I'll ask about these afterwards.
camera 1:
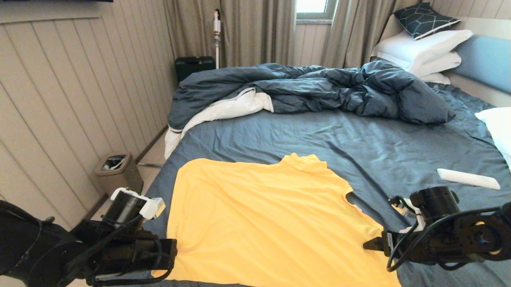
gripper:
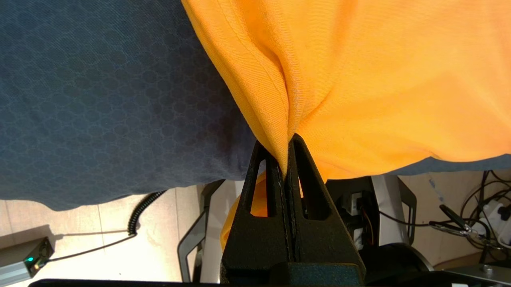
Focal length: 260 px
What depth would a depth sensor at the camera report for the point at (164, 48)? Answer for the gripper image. 13 centimeters
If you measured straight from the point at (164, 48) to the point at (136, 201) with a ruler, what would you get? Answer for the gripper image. 69 centimeters
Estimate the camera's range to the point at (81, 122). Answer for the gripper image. 14 centimeters
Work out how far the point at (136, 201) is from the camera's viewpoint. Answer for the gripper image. 72 centimeters
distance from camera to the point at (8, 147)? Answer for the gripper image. 14 centimeters
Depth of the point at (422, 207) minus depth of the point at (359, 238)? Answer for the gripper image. 32 centimeters
